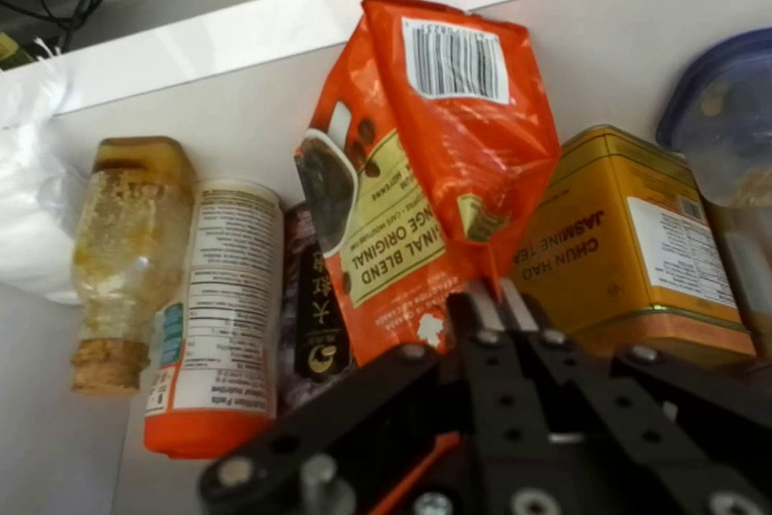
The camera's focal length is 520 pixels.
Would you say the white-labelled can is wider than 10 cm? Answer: no
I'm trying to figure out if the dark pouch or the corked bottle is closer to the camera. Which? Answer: corked bottle
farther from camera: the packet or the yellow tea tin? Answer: yellow tea tin
